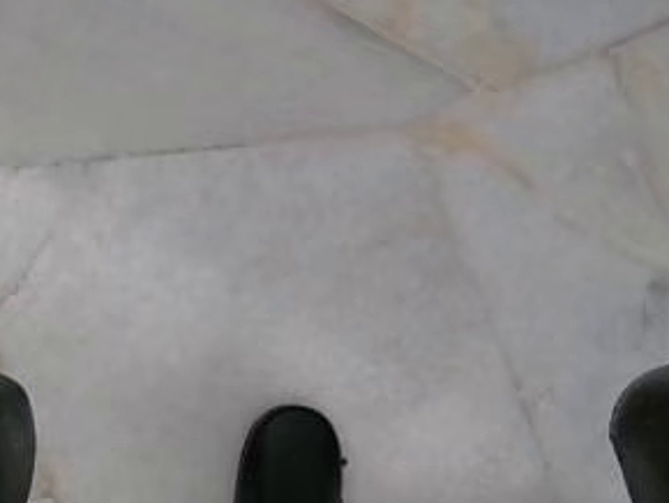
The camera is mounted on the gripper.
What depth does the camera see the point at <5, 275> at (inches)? approximately 24.3 inches
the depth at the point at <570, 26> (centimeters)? approximately 68.0 centimeters
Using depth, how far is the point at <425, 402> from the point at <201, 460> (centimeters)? approximately 15.7 centimeters
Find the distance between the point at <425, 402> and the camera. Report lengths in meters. approximately 0.639 meters
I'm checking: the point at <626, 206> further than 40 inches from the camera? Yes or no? no
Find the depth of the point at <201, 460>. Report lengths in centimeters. approximately 61.7 centimeters
